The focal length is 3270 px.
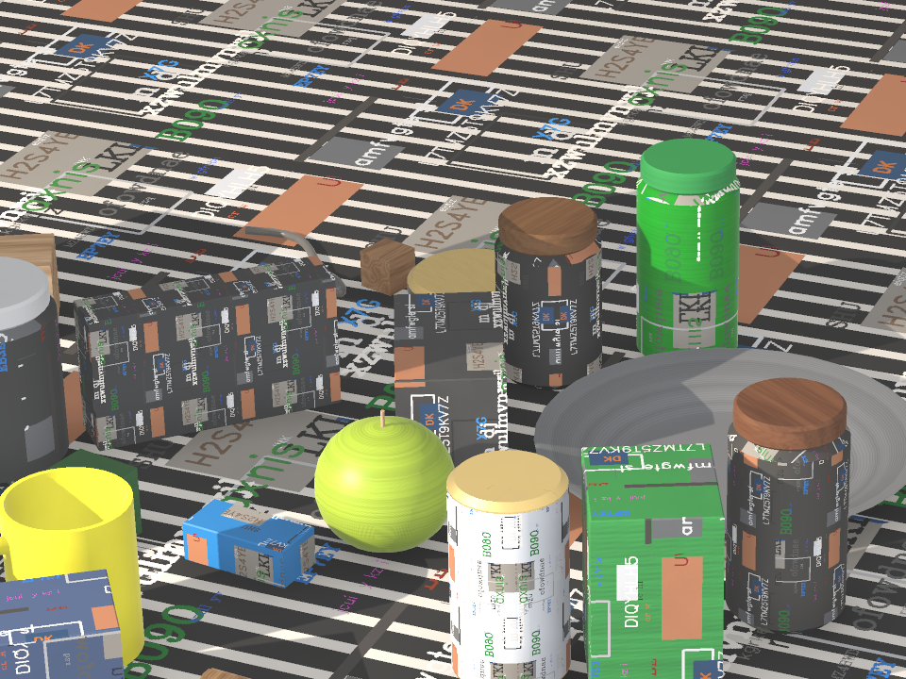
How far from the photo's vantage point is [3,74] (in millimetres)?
2624

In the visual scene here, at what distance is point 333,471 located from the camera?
6.223 feet

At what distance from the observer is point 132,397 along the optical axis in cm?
204.3

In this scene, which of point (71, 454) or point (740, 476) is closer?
point (740, 476)

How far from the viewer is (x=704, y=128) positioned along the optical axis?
2.49m

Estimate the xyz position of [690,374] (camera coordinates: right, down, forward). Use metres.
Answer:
(0.152, 0.023, 2.090)

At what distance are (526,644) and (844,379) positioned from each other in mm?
390

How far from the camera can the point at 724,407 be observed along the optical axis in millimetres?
2071

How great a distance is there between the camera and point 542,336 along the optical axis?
2086 millimetres

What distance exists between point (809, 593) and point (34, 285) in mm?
514

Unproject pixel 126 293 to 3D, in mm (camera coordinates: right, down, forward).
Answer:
(-204, -29, 2046)

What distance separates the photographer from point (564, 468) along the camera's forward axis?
77.88 inches

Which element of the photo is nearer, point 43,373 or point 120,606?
point 120,606

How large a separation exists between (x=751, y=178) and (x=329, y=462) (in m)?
0.61

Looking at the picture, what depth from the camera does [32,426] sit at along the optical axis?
1999 millimetres

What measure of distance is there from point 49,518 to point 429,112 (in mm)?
768

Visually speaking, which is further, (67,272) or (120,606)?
(67,272)
